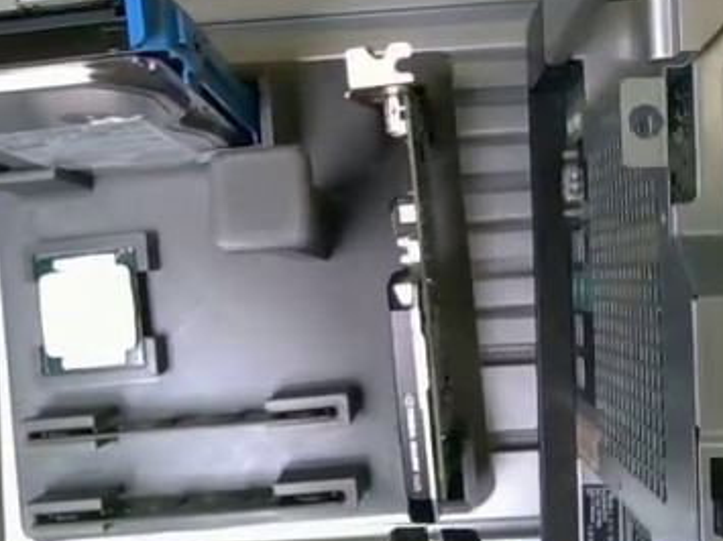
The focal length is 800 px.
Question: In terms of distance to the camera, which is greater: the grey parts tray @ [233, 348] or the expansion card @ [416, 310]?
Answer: the grey parts tray

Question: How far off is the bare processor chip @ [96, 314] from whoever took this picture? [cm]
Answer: 35.9 centimetres

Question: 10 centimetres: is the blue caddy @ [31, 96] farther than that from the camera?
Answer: yes

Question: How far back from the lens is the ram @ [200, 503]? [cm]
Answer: 36.0 centimetres

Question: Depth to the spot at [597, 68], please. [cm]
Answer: 30.2 centimetres

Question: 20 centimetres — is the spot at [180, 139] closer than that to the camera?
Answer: no

